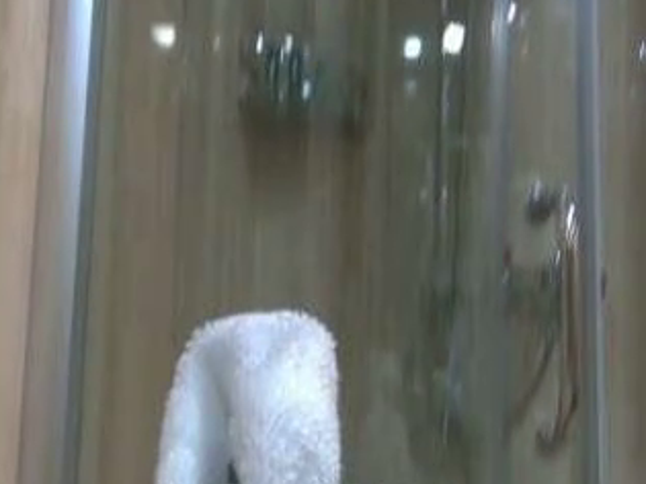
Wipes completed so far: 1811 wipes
Order the towel at (255, 419) and the spot at pixel (130, 62) by distance to the camera: which is closest?
Looks like the towel at (255, 419).
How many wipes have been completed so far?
1811 wipes
Distance of the towel at (255, 419) relative to the spot at pixel (130, 62) (centimetres)?
48.0 centimeters or so.
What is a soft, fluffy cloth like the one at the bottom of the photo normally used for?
Wiping or drying things
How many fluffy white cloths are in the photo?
There is one fluffy white cloth.
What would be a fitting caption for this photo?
A fluffy white cloth in front of a glass panel with metal edges.
the depth at the spot at pixel (9, 277) (centimetres)?
47.6 centimeters or so.
